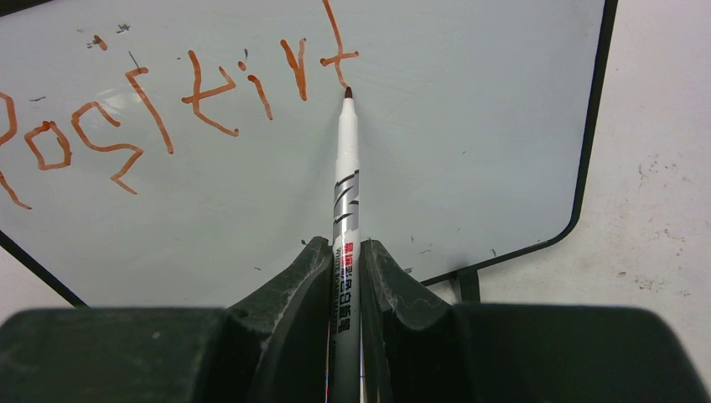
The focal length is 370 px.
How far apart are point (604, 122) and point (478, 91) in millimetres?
202

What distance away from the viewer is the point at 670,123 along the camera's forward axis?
11.50 inches

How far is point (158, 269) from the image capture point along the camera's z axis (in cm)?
19.6

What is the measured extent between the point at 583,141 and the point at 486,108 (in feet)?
0.215

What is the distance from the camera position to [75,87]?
13.6 cm

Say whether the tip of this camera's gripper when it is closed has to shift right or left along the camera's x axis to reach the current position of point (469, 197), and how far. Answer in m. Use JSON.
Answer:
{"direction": "right", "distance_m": 0.069}

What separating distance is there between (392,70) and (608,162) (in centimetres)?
22.8

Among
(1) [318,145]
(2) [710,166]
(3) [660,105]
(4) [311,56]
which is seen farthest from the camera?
(3) [660,105]

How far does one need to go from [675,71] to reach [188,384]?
426 millimetres

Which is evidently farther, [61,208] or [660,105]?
[660,105]

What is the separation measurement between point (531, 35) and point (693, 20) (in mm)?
308

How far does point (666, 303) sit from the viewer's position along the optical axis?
23.9 centimetres

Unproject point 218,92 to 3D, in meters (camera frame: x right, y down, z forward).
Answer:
(-0.055, -0.044, 0.147)

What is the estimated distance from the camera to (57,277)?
0.184 m

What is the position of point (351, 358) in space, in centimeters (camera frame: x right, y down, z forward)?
(0.0, 4.6, 10.7)

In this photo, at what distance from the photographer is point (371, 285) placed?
93 mm

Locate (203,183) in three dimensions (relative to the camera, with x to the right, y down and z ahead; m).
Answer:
(-0.070, -0.008, 0.170)

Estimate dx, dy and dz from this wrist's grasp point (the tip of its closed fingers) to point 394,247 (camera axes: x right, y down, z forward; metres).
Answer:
(0.028, 0.010, 0.070)

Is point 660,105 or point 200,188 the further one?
point 660,105

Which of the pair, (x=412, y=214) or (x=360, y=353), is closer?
(x=360, y=353)

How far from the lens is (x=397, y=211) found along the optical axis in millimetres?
202

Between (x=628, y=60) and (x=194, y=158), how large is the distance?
0.372 metres

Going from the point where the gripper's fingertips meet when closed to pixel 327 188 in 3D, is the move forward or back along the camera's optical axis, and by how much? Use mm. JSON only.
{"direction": "forward", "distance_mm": 35}

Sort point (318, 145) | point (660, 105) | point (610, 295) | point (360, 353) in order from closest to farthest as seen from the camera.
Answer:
point (360, 353), point (318, 145), point (610, 295), point (660, 105)

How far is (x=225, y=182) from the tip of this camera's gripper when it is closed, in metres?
0.067

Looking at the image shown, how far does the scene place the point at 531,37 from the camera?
0.512ft

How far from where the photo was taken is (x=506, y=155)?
192 mm
